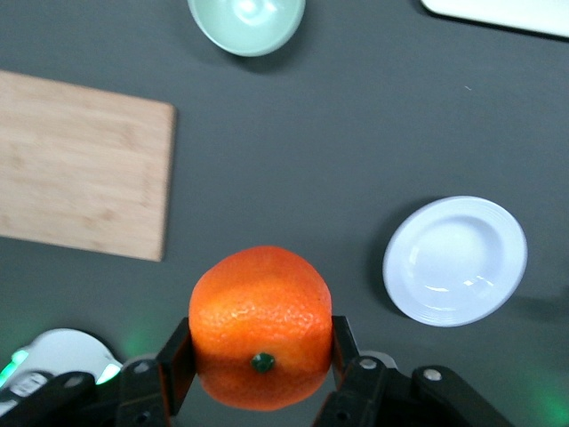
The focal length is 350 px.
(1) hey, quick one: if someone slid the round bright-orange fruit at (260,325) over to the round white shallow plate at (454,261), would it be getting closer to the camera or farther from it?
Solution: farther
(2) If the round white shallow plate at (454,261) stays put, which way does the round bright-orange fruit at (260,325) go to reach it, right or left?
Solution: right
(3) Is the round white shallow plate at (454,261) more than 3.5 inches wide from edge to edge?
Solution: yes
